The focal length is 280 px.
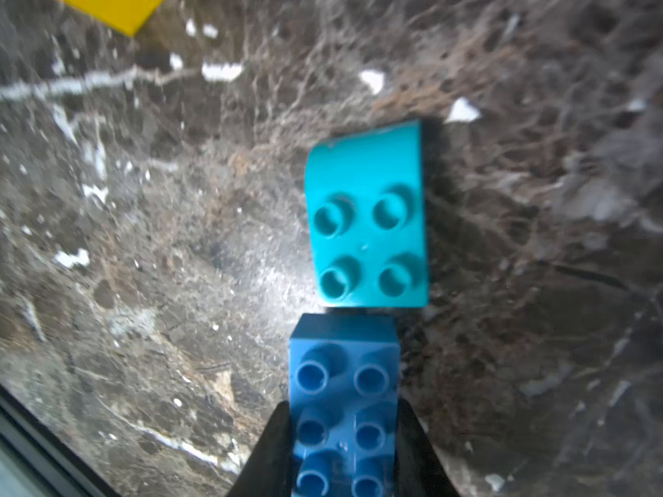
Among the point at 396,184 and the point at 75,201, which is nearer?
the point at 396,184

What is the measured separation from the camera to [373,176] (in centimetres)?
7.2

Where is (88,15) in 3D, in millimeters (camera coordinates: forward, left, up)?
(126, 105, 94)

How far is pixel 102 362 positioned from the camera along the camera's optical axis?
0.165 meters

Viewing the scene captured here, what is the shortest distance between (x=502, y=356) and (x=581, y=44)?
80mm

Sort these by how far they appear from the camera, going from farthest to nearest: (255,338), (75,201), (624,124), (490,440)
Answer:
(75,201) → (255,338) → (490,440) → (624,124)

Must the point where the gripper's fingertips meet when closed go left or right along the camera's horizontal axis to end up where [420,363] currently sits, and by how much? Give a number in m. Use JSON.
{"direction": "right", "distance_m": 0.028}

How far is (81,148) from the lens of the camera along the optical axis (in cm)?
14.2

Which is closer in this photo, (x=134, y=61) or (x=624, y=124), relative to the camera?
(x=624, y=124)

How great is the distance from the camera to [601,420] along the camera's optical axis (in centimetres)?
7.8

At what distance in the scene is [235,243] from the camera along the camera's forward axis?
11.6cm

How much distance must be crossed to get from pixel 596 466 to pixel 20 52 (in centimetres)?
28.9

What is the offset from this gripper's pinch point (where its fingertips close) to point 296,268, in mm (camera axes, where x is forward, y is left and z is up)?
(13, 16, 46)

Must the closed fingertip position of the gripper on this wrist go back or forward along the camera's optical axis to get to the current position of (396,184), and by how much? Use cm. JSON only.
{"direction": "back", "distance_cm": 2.3}

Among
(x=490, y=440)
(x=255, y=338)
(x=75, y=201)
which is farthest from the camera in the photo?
(x=75, y=201)

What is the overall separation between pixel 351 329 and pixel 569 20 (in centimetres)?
9.4

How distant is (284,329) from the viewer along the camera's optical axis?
0.374 feet

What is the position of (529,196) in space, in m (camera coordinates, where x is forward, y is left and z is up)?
(0.077, -0.055, 0.013)

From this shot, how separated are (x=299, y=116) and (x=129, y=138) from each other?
3.37 inches

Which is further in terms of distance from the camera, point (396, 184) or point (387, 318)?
point (387, 318)

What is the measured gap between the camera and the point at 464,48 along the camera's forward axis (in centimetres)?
7.7

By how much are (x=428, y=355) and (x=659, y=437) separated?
0.206ft

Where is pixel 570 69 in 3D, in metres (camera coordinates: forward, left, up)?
(0.070, -0.060, 0.042)

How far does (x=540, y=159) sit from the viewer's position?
0.244 ft

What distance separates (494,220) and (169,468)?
0.202 metres

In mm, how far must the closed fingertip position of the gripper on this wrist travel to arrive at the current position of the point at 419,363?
32

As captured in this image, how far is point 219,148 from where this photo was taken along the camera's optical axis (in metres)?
0.112
